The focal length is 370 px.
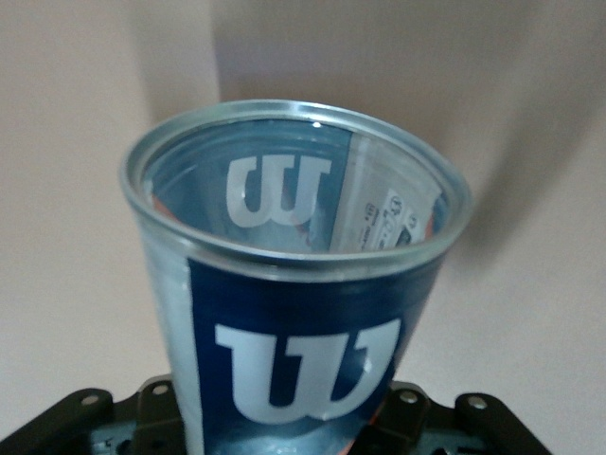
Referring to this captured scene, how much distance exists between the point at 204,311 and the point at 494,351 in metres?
0.154

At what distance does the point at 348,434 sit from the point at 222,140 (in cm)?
9.0

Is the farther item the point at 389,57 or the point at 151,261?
the point at 389,57

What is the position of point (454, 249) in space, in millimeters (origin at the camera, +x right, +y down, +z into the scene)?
(58, 7, 141)

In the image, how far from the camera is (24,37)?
0.117 m

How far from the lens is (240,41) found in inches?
4.32

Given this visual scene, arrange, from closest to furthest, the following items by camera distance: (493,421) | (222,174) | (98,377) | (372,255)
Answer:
(372,255), (493,421), (222,174), (98,377)

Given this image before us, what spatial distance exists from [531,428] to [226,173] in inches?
8.45

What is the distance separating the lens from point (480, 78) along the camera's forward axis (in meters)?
0.107

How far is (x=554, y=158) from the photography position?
11.7cm

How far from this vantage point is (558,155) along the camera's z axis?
0.382 ft

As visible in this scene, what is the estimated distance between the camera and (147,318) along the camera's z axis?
7.50 inches

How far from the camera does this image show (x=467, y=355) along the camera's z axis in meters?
0.175

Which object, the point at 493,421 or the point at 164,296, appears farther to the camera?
the point at 493,421

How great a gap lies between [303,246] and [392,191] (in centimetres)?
4.0

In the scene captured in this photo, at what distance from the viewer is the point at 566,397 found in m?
0.183

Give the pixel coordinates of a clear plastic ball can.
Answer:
(294, 274)

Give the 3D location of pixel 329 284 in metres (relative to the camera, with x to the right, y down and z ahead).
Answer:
(0.004, 0.009, 0.064)
